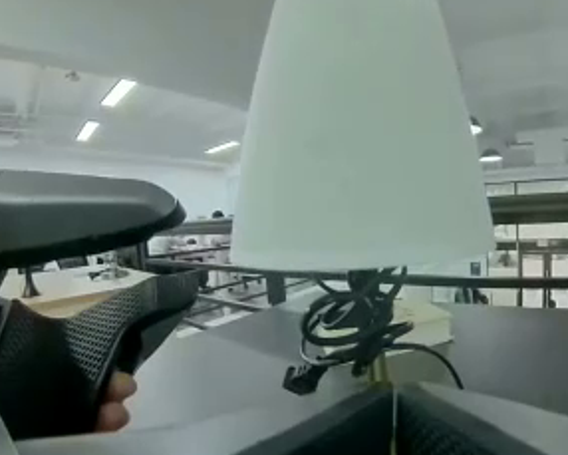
Tell me how far into the scene point 541,203 sits, measured from the camera.
[1] 51.4 centimetres
[2] 30.0 centimetres
1
What's the camera depth reading for point 245,376?
[1] 45.5 centimetres
[2] 25.6 centimetres
1
please estimate depth for point 509,10
[1] 226.2 centimetres
[2] 495.5 centimetres
[3] 103.3 centimetres
[4] 1085.2 centimetres
1
Find the depth of point 312,265.
[1] 12.2 centimetres
[2] 20.2 centimetres
[3] 33.3 centimetres
[4] 54.8 centimetres
1
Distance from camera to point 439,364: does it exceed 20 centimetres?
[1] Yes
[2] No
1
